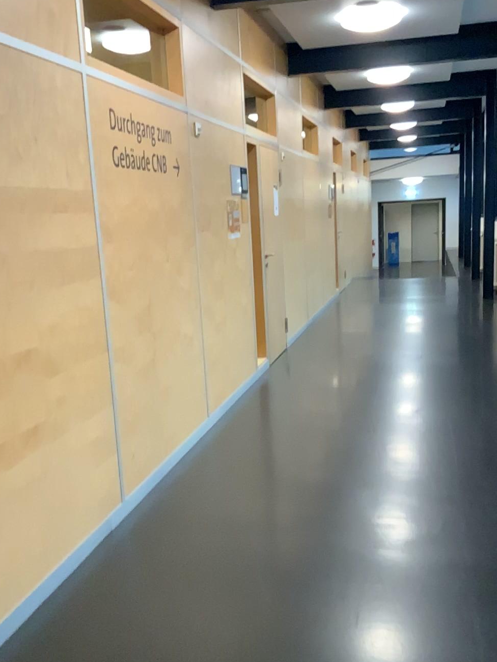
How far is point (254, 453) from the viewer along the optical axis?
495cm

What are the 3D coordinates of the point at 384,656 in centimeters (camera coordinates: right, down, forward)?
(44, 105, 256)

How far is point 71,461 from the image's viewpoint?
133 inches

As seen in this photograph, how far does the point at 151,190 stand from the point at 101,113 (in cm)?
68

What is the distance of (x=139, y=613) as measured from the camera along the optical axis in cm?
295

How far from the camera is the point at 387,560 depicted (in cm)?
328

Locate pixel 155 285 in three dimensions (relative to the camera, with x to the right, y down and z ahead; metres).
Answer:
(-0.50, -0.24, 4.44)

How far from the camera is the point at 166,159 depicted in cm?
474

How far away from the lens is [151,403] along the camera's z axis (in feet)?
14.4

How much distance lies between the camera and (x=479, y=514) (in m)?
3.72

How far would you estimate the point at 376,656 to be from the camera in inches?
101

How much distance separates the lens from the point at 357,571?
3.20m

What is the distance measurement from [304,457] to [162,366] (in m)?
1.01

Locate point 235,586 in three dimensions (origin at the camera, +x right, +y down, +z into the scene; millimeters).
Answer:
(-52, 1005, 3140)
